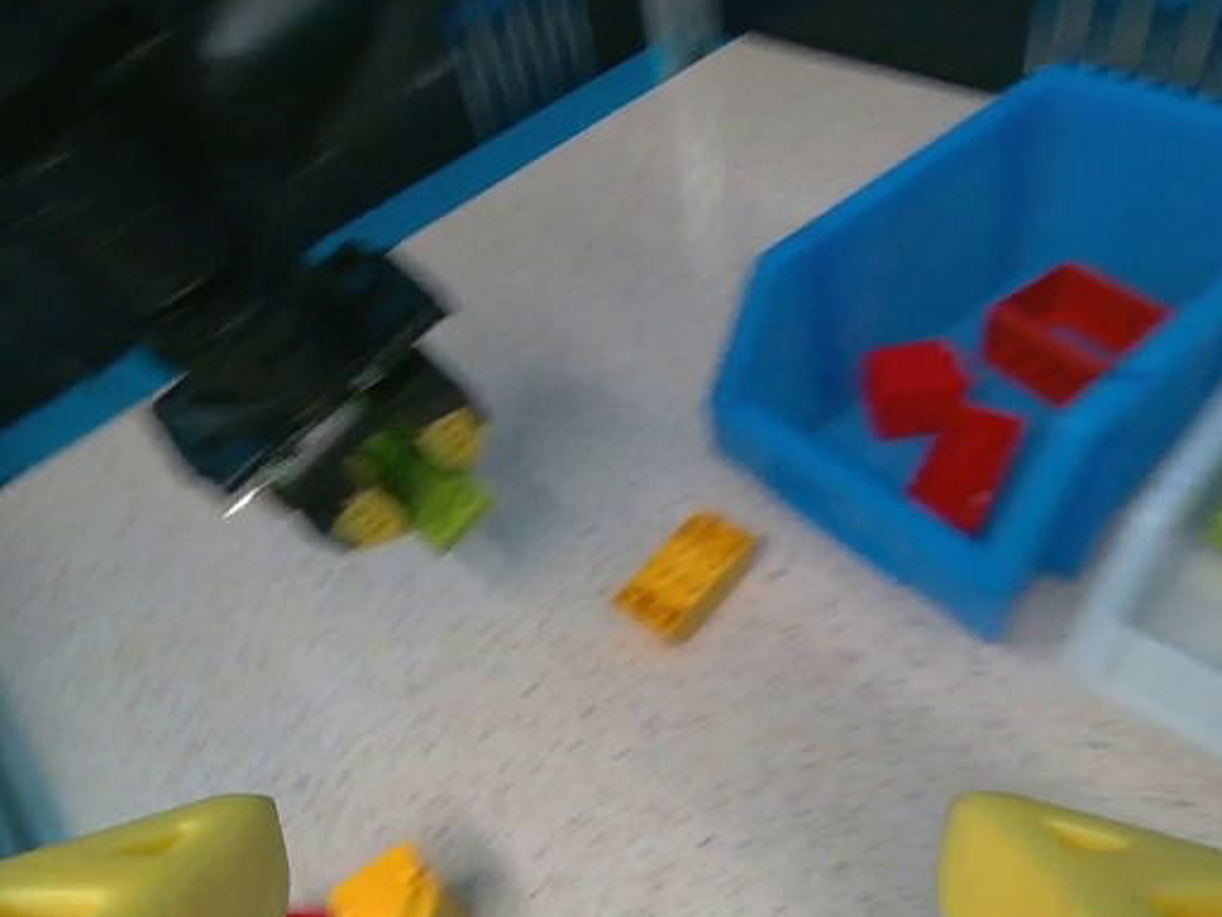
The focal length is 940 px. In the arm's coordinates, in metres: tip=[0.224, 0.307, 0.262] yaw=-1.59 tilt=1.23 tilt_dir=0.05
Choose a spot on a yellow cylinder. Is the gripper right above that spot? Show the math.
Yellow cylinder: pixel (402, 911)
Going straight down, the gripper lands: below the image
Error right in the image ≈ -0.103 m
Error up in the image ≈ 0.072 m
Image right, in the arm's axes = (cos(yaw), sin(yaw)) = (cos(-1.59), sin(-1.59)) = (-0.019, -1.000)
Image up, in the arm's axes = (-sin(yaw), cos(yaw)) = (1.000, -0.019)
Move = error right · image right + error up · image up = -0.103 · (-0.019, -1.000) + 0.072 · (1.000, -0.019) = (0.074, 0.102) m
Target = tip + move = (0.224, 0.307) + (0.074, 0.102) = (0.298, 0.409) m
Length of the move = √(0.074² + 0.102²) = 0.126 m
Lined up (within 0.02 m)? 0.126 ≥ 0.02, so no
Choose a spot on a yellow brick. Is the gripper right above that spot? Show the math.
Yellow brick: pixel (686, 574)
Going straight down, the gripper lands: below the image
Error right in the image ≈ -0.005 m
Error up in the image ≈ 0.215 m
Image right, in the arm's axes = (cos(yaw), sin(yaw)) = (cos(-1.59), sin(-1.59)) = (-0.019, -1.000)
Image up, in the arm's axes = (-sin(yaw), cos(yaw)) = (1.000, -0.019)
Move = error right · image right + error up · image up = -0.005 · (-0.019, -1.000) + 0.215 · (1.000, -0.019) = (0.215, 0.001) m
Target = tip + move = (0.224, 0.307) + (0.215, 0.001) = (0.439, 0.308) m
Length of the move = √(0.215² + 0.001²) = 0.215 m
Lined up (within 0.02 m)? 0.215 ≥ 0.02, so no
